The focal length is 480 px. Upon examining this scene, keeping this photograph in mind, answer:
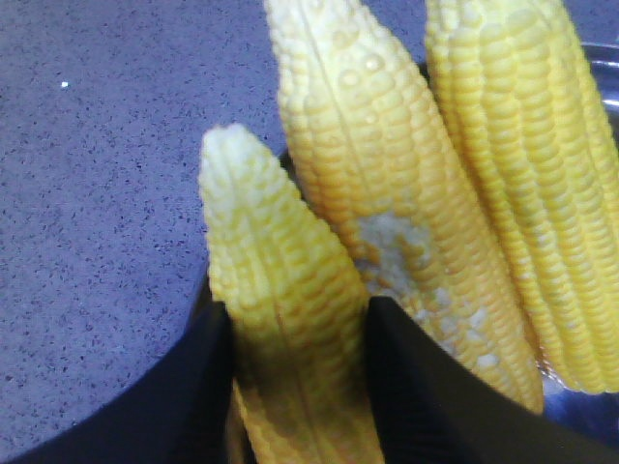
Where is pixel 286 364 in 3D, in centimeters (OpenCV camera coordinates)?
(-0.3, 3.5, 11.1)

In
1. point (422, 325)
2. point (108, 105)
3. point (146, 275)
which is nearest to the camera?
point (422, 325)

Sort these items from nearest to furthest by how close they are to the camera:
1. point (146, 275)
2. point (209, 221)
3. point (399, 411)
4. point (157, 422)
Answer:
point (157, 422)
point (399, 411)
point (209, 221)
point (146, 275)

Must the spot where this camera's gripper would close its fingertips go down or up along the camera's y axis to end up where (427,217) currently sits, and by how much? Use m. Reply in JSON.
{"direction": "up", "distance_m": 0.028}

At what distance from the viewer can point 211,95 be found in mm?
329

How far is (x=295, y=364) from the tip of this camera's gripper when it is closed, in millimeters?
11

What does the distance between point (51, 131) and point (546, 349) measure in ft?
1.030

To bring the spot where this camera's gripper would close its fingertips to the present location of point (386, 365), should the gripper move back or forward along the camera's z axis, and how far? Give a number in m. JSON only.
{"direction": "back", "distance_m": 0.022}

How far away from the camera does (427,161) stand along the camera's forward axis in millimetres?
123

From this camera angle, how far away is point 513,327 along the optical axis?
0.498ft

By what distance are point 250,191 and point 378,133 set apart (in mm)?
35

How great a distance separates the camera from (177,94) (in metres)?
0.332

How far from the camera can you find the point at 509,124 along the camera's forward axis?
0.129 meters

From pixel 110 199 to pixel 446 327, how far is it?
0.234 meters

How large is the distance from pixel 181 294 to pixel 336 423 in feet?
0.592

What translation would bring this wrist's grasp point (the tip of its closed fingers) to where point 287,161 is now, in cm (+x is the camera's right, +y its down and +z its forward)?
(-0.4, -4.5, 2.4)

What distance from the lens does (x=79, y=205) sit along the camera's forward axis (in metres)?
0.304

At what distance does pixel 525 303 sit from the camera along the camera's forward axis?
157 mm

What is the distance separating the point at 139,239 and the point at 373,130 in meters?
0.212

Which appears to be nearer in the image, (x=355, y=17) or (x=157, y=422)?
(x=157, y=422)

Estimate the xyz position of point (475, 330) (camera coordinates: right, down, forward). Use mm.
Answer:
(52, 35, 143)

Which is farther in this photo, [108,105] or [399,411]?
[108,105]

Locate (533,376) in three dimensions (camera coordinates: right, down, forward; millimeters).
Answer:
(78, 55, 161)

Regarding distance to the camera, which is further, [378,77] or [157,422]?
[378,77]

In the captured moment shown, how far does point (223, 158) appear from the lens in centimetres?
10.9

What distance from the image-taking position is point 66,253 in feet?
0.960
